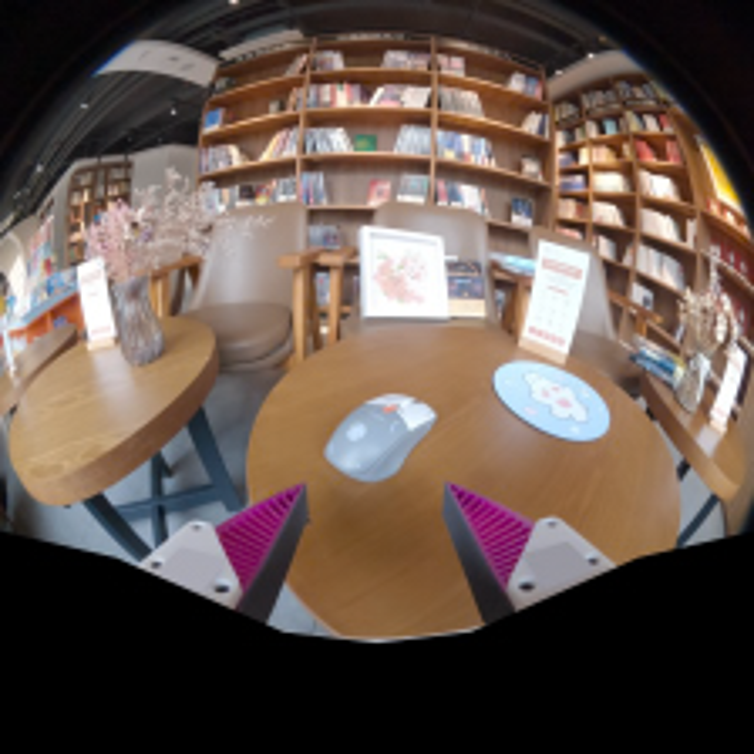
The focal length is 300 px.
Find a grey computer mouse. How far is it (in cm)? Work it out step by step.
Location: (378, 435)
Edges: (351, 414), (405, 455)
Span in the image = √((405 − 351)² + (455 − 414)²) = 68 px
True span ≈ 6.2 cm
Depth = focal length × true span / span in the image = 300 × 6.2 / 68 = 27.4 cm
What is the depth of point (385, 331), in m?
0.55
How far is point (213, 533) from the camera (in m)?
0.09
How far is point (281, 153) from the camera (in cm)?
146.7
